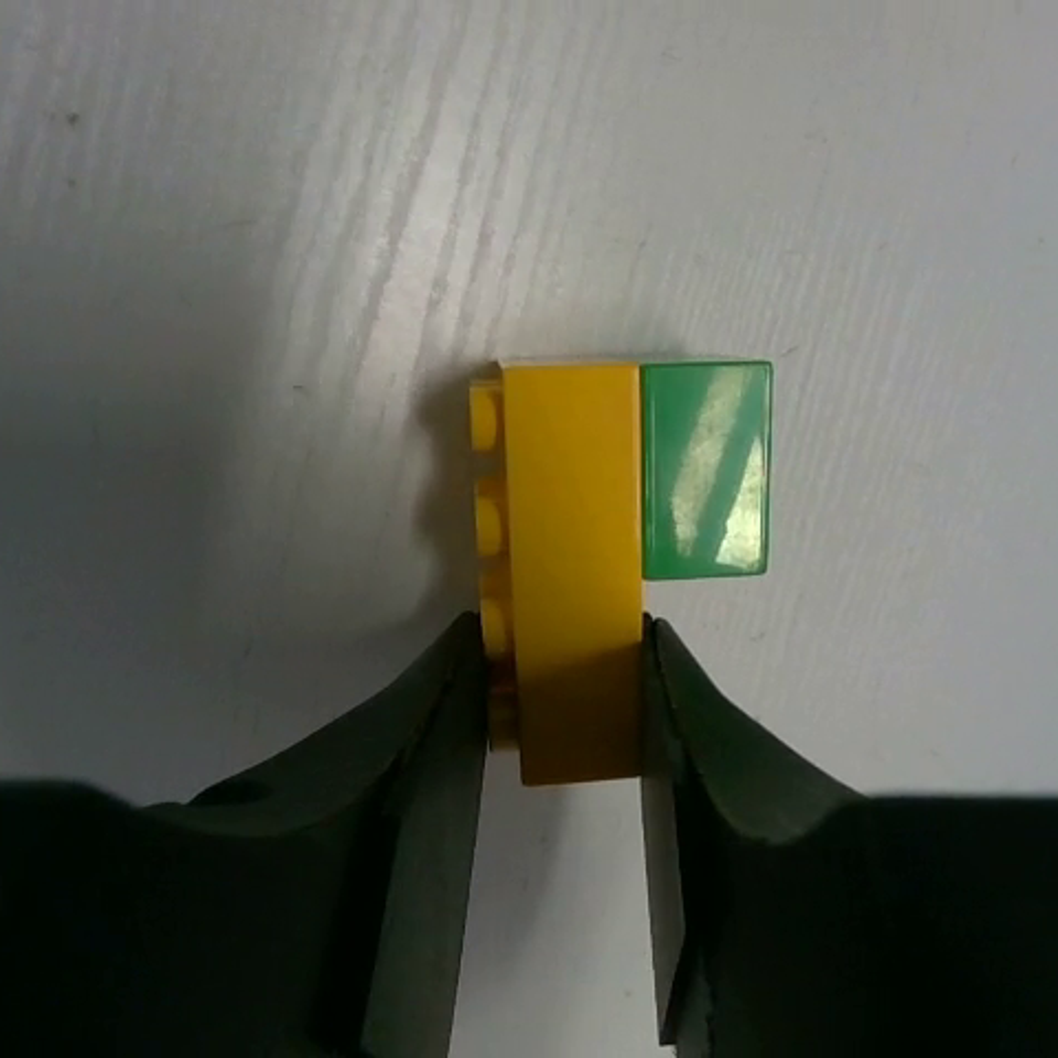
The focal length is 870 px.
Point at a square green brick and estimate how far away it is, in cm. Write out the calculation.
Position in the image: (706, 408)
Edges: (706, 362), (706, 576)
Span in the image = 576 - 362 = 214 px
Actual span ~ 3.1 cm
Distance from the camera = focal length * actual span / span in the image = 870 * 3.1 / 214 = 12.6 cm
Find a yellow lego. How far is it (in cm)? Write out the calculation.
Position in the image: (560, 516)
Edges: (555, 367), (559, 781)
Span in the image = sqrt((559 - 555)**2 + (781 - 367)**2) = 414 px
Actual span ~ 6.2 cm
Distance from the camera = focal length * actual span / span in the image = 870 * 6.2 / 414 = 13.0 cm
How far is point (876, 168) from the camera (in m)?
0.165
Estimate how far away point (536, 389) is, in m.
0.117
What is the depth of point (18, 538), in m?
0.126
